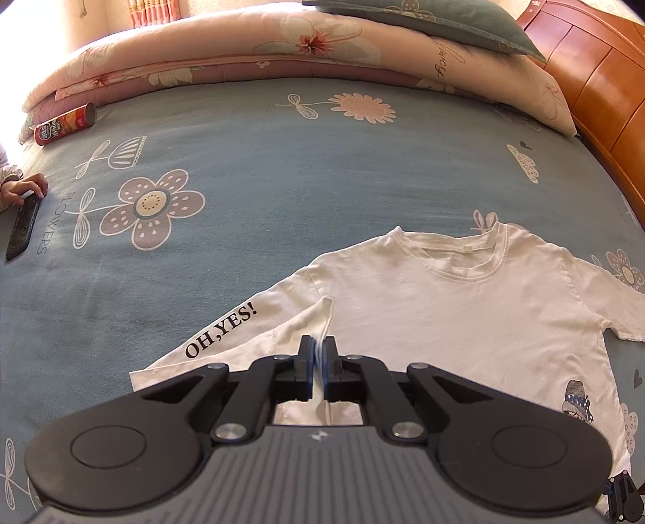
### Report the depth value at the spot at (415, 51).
Approx. 578 millimeters.

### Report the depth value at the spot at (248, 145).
Approx. 483 millimeters.

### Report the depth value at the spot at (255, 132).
Approx. 508 millimeters.

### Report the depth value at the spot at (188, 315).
Approx. 313 millimeters.

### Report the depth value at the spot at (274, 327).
Approx. 311 millimeters.

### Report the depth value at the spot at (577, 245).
Approx. 420 millimeters.

